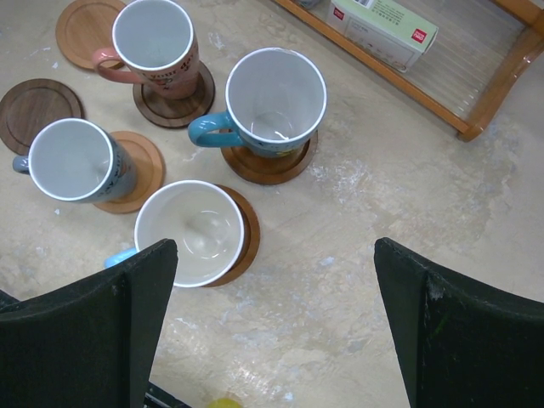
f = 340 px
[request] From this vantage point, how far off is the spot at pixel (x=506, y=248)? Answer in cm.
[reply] roughly 38.8cm
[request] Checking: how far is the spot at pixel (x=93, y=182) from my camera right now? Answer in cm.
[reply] roughly 34.6cm
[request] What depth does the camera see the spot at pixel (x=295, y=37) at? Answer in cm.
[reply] roughly 39.4cm
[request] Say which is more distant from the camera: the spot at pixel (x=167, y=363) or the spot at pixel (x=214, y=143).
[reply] the spot at pixel (x=167, y=363)
